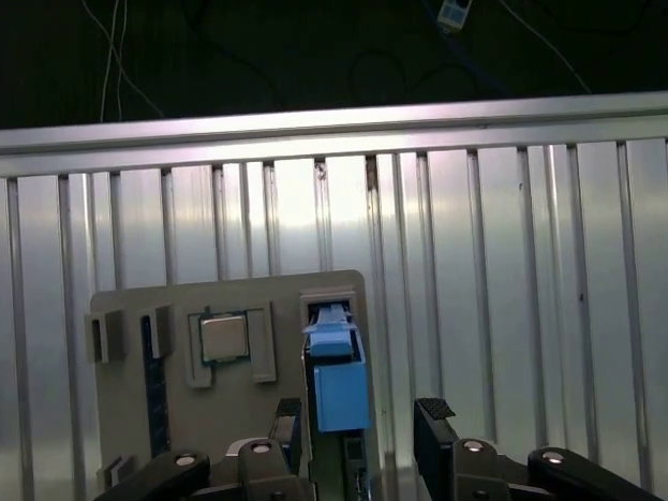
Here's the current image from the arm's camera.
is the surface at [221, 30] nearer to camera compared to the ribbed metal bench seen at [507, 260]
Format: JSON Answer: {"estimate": false}
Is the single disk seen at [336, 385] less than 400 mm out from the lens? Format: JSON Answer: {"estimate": true}
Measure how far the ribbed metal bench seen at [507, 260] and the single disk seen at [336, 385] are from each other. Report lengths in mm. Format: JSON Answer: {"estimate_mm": 219}
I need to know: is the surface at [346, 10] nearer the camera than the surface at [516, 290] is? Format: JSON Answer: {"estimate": false}
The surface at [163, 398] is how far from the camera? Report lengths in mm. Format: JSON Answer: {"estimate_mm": 312}
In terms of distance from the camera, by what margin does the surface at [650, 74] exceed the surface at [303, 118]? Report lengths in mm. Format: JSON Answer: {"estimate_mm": 860}
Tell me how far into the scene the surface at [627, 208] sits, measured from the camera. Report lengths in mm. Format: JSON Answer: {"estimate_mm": 339}
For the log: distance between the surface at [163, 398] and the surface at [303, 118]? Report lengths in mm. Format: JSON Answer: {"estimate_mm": 237}
